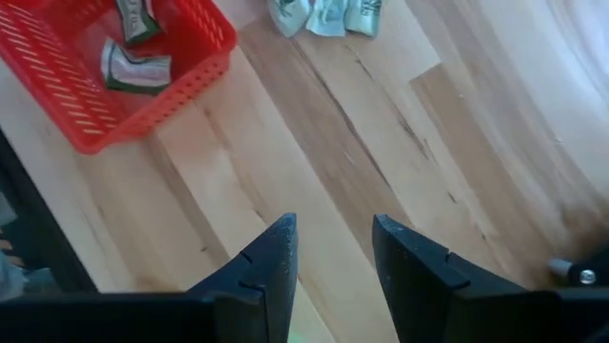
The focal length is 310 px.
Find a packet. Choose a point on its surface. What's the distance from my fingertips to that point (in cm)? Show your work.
Where the fingertips would meet: pixel (339, 225), depth: about 10.9 cm
Packet: pixel (140, 25), depth: about 21.9 cm
Forward = object depth - fingertip depth = 21.9 - 10.9 = 11.0 cm
Right of the fingertips: about -13.2 cm
Down from the fingertips: about -12.4 cm
Straight-line distance = sqrt(forward^2 + right^2 + down^2) = sqrt(11.0^2 + (-13.2)^2 + (-12.4)^2) = 21.2 cm
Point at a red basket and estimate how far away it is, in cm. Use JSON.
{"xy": [55, 31], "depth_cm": 22.4}
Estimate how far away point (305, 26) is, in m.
0.236
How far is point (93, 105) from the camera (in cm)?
21.0
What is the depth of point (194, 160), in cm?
23.1
